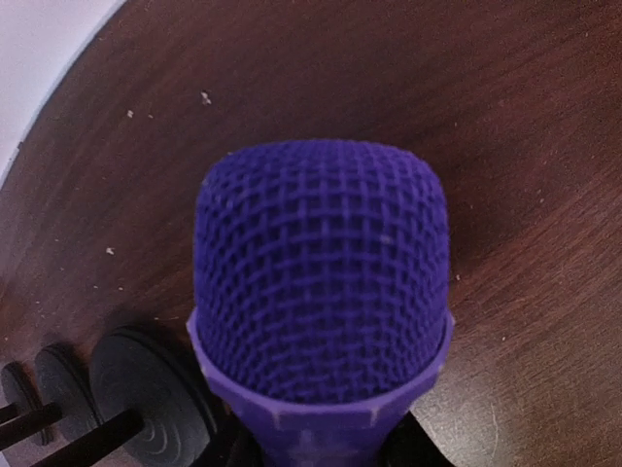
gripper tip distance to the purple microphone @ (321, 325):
5.6 centimeters
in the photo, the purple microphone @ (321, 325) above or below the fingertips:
above
